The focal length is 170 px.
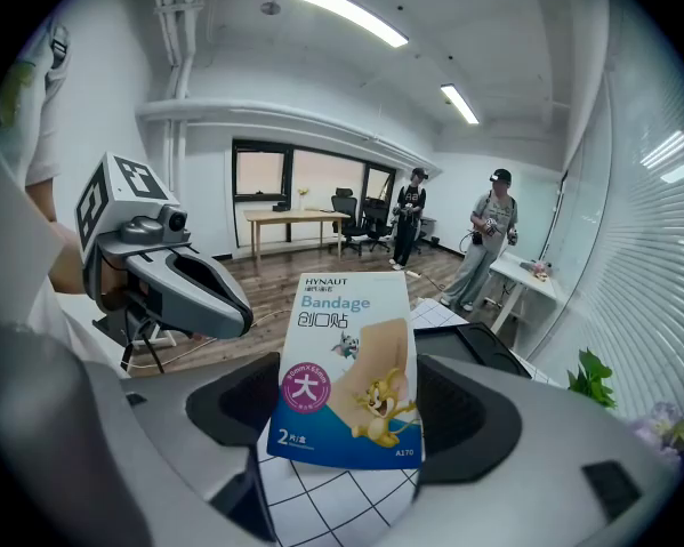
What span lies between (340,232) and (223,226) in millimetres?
1840

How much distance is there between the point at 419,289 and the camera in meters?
2.254

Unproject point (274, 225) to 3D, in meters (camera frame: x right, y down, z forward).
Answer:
(-1.201, -0.853, 2.916)

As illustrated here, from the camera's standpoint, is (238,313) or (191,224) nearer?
(238,313)

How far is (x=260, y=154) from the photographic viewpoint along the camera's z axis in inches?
92.87

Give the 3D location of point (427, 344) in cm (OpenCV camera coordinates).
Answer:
(19.0, 15.9, 34.5)

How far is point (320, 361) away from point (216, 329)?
0.081 meters

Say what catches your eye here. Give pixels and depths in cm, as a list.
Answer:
- small white-and-blue bandage package [347,369]: 8.7 cm

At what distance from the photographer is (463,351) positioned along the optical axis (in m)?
0.322

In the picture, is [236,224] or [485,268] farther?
[236,224]

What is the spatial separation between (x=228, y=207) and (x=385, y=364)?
9.666ft

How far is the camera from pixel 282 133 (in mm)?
2131

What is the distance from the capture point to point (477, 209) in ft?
4.504

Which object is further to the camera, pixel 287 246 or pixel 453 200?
pixel 453 200

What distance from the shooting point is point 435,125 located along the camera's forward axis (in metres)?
3.268

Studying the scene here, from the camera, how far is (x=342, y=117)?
2258 mm

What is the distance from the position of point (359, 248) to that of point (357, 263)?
54.4 centimetres

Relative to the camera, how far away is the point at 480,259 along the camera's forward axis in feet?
4.837
